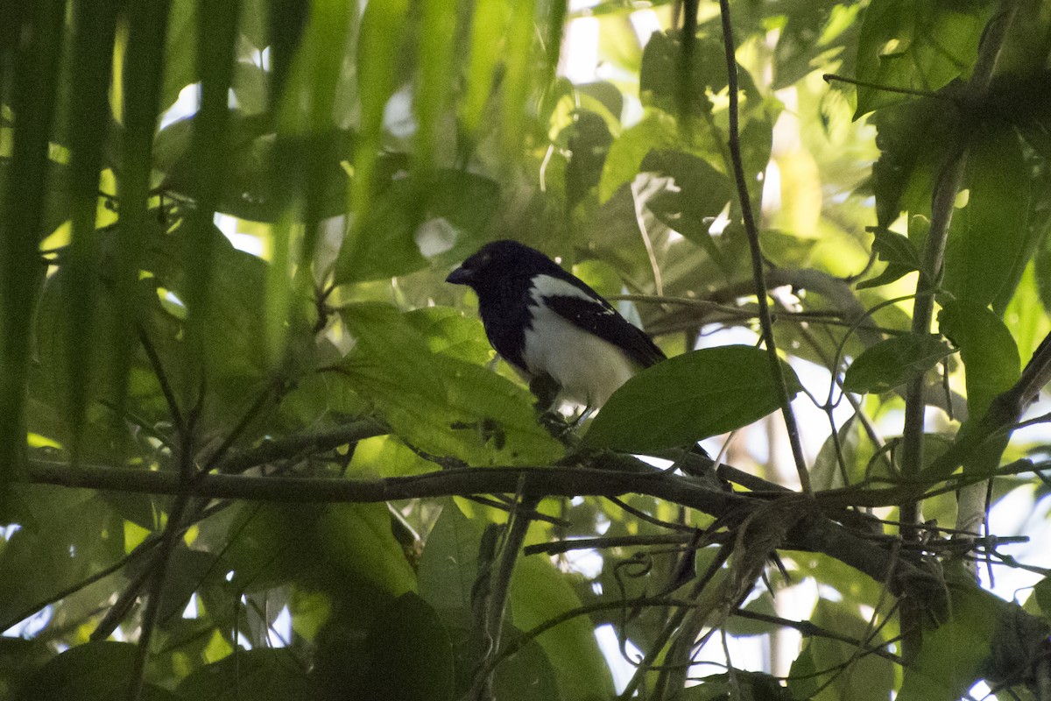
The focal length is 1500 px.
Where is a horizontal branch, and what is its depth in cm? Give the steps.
Pixel: (510, 480)
Edge pixels: (31, 462), (939, 588)
Span in pixels = sqrt((939 - 31)^2 + (588 - 462)^2) = 917 px
Actual span: about 63.6 cm
Depth = focal length * actual span / span in pixels = 1500 * 63.6 / 917 = 104.0 cm
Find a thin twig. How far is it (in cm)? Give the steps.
Pixel: (884, 88)
Edge pixels: (821, 75), (955, 100)
Span in pixels = sqrt((955 - 821)^2 + (100 - 75)^2) = 136 px
Actual span: about 8.7 cm
Depth = focal length * actual span / span in pixels = 1500 * 8.7 / 136 = 96.0 cm
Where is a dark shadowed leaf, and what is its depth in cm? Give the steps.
Pixel: (689, 400)
Edge pixels: (584, 436), (790, 369)
Span in pixels = sqrt((790 - 584)^2 + (436 - 369)^2) = 217 px
Actual span: about 14.1 cm
Depth = focal length * actual span / span in pixels = 1500 * 14.1 / 217 = 97.5 cm
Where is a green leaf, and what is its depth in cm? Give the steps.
Pixel: (441, 395)
Edge pixels: (342, 311), (548, 460)
Span in pixels = sqrt((548 - 342)^2 + (460 - 311)^2) = 254 px
Actual span: about 17.5 cm
Depth = focal length * actual span / span in pixels = 1500 * 17.5 / 254 = 103.3 cm
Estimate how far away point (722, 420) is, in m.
0.978
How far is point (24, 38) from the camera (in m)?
0.593
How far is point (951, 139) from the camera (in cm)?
115.1
